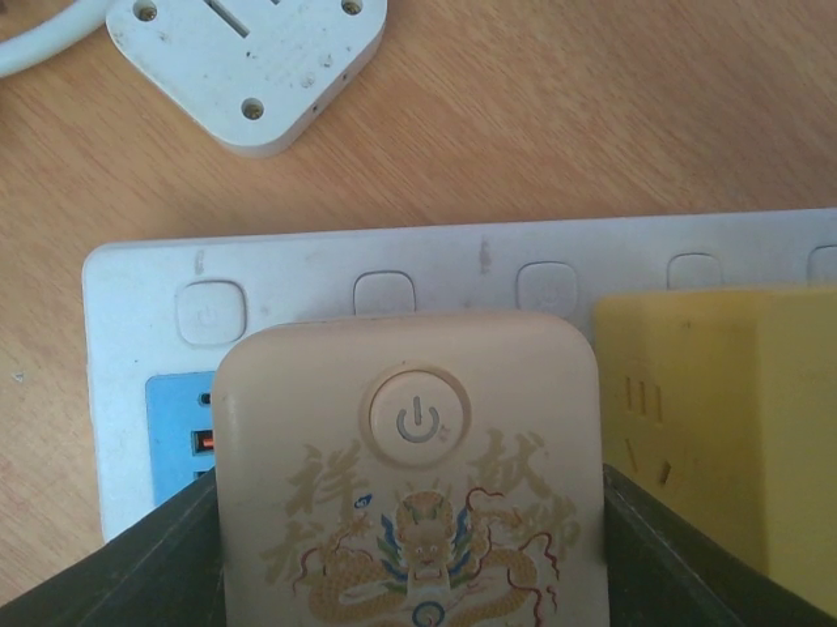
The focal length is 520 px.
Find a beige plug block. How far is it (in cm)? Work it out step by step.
Location: (412, 444)
Endpoints: (217, 484), (600, 467)
Span in the image = sqrt((600 - 217)^2 + (484 - 467)^2) = 383 px
True span ≈ 5.3 cm
Depth = focal length * true span / span in the image = 520 * 5.3 / 383 = 7.2 cm
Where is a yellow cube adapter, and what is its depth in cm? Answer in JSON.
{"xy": [719, 405], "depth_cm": 8.5}
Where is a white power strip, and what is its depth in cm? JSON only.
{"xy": [288, 281], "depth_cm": 12.6}
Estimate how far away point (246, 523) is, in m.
0.07
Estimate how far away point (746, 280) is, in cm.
14.1
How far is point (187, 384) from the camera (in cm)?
12.4
